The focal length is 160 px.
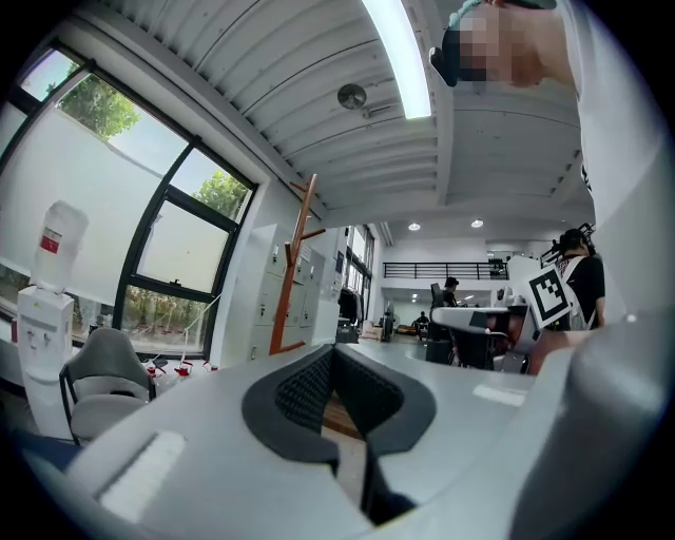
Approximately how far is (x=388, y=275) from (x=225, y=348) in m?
6.532

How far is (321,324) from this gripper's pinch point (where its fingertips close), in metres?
2.100

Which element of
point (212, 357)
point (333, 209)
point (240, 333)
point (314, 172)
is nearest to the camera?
point (240, 333)

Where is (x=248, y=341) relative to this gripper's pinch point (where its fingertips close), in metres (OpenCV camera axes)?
(-0.726, 0.531, 1.019)

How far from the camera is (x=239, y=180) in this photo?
68.26 inches

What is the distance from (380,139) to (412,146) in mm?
389

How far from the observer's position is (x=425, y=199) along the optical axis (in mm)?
2130

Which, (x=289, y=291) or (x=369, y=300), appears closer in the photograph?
(x=289, y=291)

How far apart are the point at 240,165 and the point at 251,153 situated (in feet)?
0.681

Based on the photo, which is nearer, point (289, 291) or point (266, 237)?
point (289, 291)

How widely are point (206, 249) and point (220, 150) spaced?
1158mm

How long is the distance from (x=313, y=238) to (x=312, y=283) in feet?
3.845

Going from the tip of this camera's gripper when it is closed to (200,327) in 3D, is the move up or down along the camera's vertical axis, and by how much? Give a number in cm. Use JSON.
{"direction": "down", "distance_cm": 60.4}

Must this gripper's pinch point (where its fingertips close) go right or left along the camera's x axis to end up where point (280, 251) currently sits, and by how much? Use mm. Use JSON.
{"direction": "left", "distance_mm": 540}

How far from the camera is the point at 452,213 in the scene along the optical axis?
202.3cm

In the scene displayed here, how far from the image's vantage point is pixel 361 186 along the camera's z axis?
229.6 cm

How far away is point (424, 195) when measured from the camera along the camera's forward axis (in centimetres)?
214.6

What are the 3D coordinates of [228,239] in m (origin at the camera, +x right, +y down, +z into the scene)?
(-1.266, -0.342, 1.630)

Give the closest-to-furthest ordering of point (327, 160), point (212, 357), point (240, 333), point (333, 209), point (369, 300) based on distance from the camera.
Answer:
point (240, 333) → point (212, 357) → point (327, 160) → point (333, 209) → point (369, 300)

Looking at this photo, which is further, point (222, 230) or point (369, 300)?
point (369, 300)

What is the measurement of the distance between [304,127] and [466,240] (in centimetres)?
771.5

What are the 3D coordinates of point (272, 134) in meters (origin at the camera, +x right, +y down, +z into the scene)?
(-0.769, -1.613, 1.486)

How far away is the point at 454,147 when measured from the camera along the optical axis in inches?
51.03

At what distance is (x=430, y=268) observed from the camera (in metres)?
6.384

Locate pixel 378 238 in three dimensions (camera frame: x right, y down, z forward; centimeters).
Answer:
(179.7, -133.4, 677.3)

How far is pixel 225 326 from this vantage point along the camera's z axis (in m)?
1.342

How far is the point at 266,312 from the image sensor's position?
1290mm
